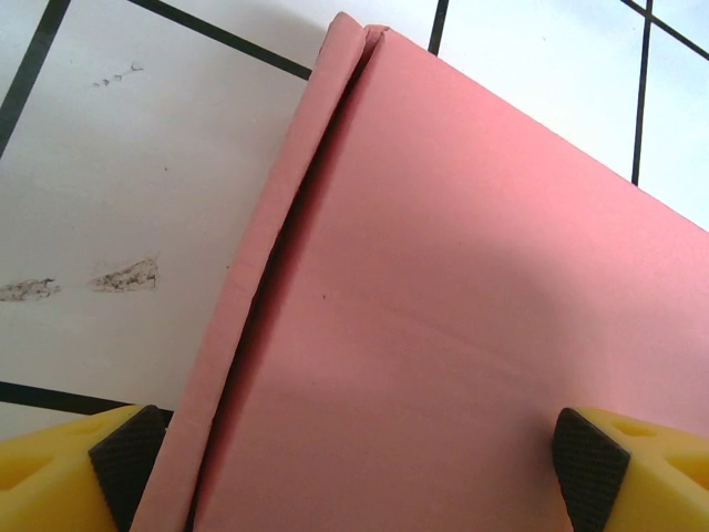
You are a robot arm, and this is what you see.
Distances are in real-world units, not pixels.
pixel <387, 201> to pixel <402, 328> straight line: 2.7 centimeters
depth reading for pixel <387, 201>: 9.5 centimeters
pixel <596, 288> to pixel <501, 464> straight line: 5.2 centimeters
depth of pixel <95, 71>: 10.7 centimeters
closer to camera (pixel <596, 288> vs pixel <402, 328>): pixel <402, 328>
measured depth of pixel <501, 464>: 9.7 centimeters
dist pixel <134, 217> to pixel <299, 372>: 5.8 centimeters
